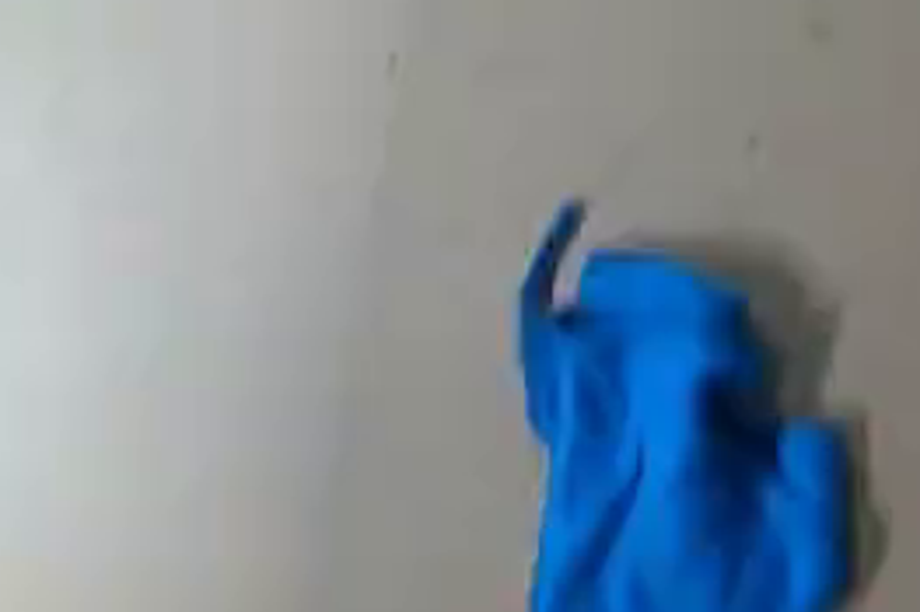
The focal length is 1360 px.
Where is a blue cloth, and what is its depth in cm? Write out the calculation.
Location: (697, 512)
Edges: (541, 438), (827, 423)
Size in pixels = √((827 − 541)² + (438 − 423)²) = 286 px
True size ≈ 10.0 cm
Distance from the camera = focal length × true size / size in pixels = 1360 × 10.0 / 286 = 47.6 cm
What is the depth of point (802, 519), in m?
0.481
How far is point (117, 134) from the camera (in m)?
0.484
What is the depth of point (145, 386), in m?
0.503
